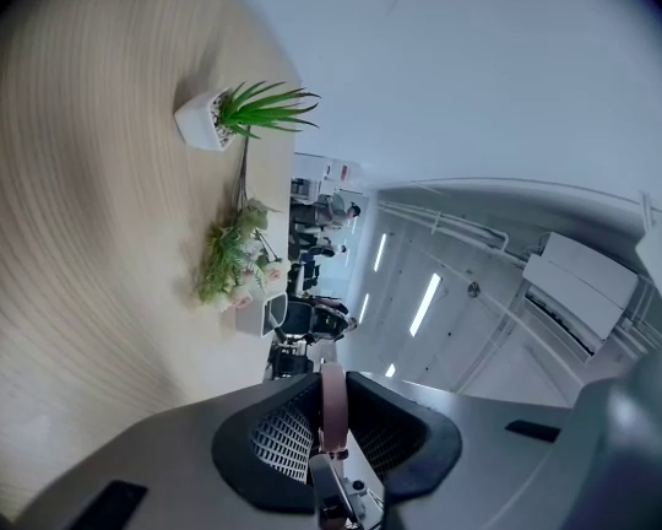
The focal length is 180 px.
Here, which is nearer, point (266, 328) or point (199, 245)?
point (199, 245)

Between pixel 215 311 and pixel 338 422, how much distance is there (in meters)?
0.281

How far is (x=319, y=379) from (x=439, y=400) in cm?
6.1

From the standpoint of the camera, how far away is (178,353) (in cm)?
17.9

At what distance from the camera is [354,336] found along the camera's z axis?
490.3cm

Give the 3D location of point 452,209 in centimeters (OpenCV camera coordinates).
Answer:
(216.4, -103.1, 292.4)

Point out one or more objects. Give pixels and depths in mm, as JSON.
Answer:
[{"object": "pink case", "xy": [331, 407], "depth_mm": 81}]

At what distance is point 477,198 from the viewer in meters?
2.171

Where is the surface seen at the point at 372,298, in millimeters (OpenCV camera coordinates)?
(1205, 983, 5284)

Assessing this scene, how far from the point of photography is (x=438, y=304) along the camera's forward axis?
3.491 metres

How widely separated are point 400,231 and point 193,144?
5.525 meters

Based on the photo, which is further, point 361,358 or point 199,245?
point 361,358

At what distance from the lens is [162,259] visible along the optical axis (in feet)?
0.501

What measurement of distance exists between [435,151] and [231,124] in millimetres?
1441

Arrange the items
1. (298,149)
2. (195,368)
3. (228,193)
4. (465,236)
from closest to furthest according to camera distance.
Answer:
(195,368) → (228,193) → (298,149) → (465,236)

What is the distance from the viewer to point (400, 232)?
16.953 ft

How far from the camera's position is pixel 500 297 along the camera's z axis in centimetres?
212.4

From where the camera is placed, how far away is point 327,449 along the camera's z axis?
77mm
